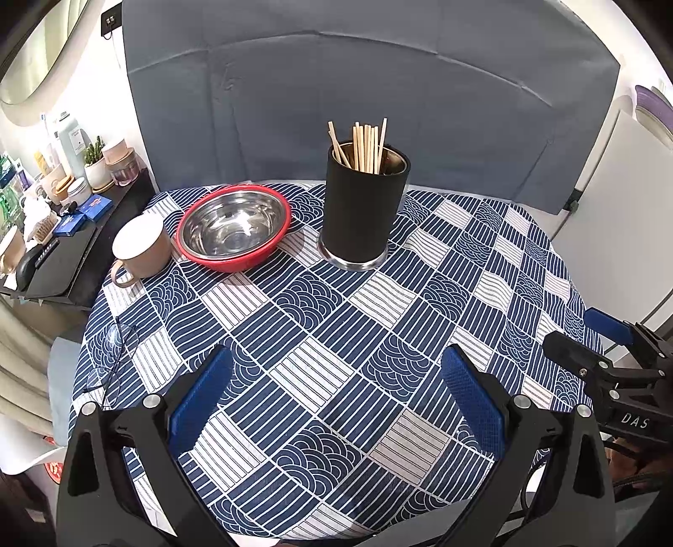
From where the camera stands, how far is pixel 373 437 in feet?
0.817

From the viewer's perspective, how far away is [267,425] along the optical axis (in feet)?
0.814

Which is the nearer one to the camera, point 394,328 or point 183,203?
point 394,328

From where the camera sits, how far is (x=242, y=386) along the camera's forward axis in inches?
10.74

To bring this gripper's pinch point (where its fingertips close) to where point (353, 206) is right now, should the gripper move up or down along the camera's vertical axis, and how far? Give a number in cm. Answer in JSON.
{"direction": "up", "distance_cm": 11.9}

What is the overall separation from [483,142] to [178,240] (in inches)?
24.59

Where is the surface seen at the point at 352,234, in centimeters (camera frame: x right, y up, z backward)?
(2.3, 5.4, -35.0)

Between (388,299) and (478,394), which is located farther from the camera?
(388,299)

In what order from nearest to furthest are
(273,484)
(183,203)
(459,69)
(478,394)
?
(478,394) < (273,484) < (459,69) < (183,203)

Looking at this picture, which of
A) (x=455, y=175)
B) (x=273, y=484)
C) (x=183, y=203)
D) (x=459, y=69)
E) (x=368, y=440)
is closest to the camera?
(x=273, y=484)

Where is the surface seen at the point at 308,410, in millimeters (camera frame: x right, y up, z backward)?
(-31, -155, -264)

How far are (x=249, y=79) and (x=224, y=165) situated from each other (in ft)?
0.641

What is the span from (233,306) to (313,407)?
17.4 centimetres

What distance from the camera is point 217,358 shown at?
0.312ft

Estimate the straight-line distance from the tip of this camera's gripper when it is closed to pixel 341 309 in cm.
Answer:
22.2

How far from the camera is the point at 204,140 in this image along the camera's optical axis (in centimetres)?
42.5

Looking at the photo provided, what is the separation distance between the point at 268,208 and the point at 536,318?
0.515 metres

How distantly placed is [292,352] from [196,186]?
0.444 metres

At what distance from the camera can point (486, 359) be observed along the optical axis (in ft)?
1.042

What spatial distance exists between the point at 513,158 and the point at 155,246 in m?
0.764

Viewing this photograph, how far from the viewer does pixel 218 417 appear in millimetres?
244

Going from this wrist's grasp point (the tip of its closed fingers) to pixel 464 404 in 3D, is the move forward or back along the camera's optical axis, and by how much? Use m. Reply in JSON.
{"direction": "back", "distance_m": 0.046}

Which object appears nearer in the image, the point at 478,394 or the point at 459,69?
the point at 478,394

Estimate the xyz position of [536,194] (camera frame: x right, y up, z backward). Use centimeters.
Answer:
(58.4, 23.0, -55.8)

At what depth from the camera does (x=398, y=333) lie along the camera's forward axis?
33.7 centimetres

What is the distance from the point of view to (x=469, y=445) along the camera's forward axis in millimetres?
240

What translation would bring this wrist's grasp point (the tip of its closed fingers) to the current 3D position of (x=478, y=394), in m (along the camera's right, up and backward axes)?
(0.051, -0.008, 0.055)
